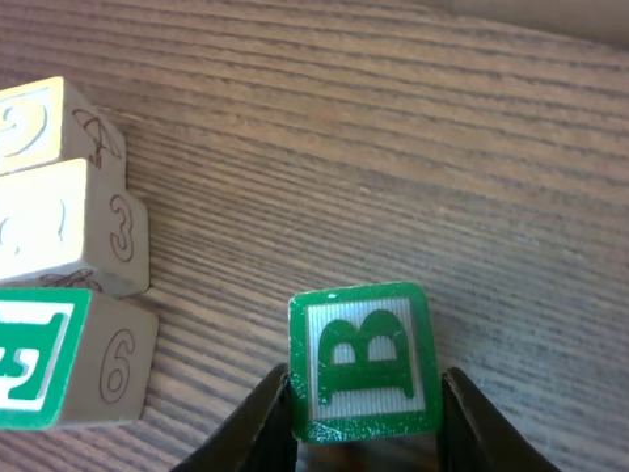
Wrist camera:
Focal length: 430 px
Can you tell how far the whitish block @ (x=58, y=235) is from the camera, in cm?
Close to 10.3 centimetres.
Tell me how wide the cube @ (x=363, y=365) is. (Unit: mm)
29 millimetres wide.
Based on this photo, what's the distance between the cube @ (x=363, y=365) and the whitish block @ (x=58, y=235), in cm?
roughly 8.1 centimetres
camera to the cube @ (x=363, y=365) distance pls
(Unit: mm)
Roughly 84 millimetres.
